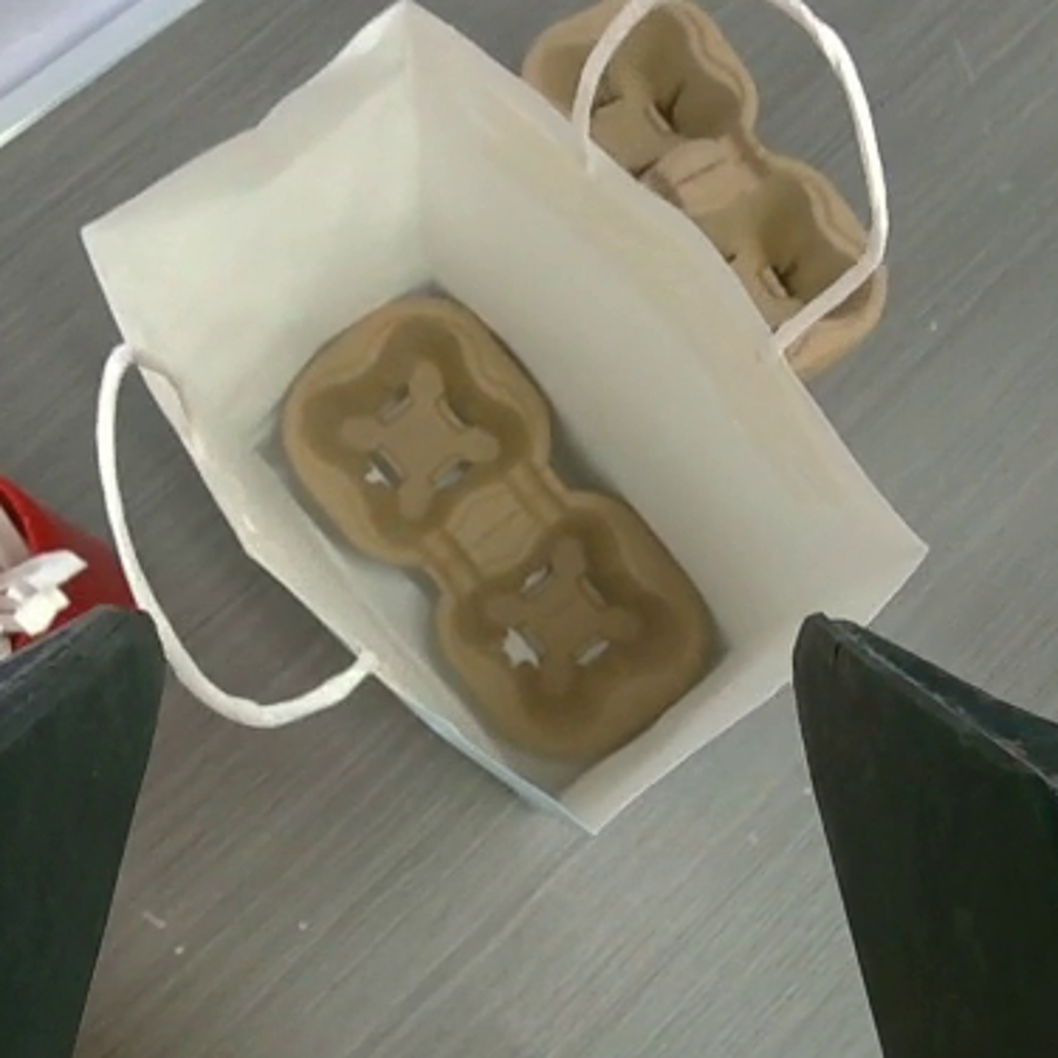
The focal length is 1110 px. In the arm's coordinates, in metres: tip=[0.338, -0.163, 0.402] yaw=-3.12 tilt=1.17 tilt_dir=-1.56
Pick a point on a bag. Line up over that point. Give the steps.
Bag: pixel (413, 173)
Where the gripper would land: (478, 775)
Error right in the picture ≈ -0.023 m
Error up in the picture ≈ 0.202 m
Picture right, in the arm's axes = (cos(yaw), sin(yaw)) = (cos(-3.12), sin(-3.12)) = (-1.000, -0.022)
Picture up, in the arm's axes = (-sin(yaw), cos(yaw)) = (0.022, -1.000)
Move = error right × picture right + error up × picture up = -0.023 × (-1.000, -0.022) + 0.202 × (0.022, -1.000) = (0.027, -0.201) m
Goal = tip + move = (0.338, -0.163) + (0.027, -0.201) = (0.365, -0.364) m
Distance to move = √(0.027² + (-0.201)²) = 0.203 m
Already lined up (within 0.02 m)? 0.203 ≥ 0.02, so no
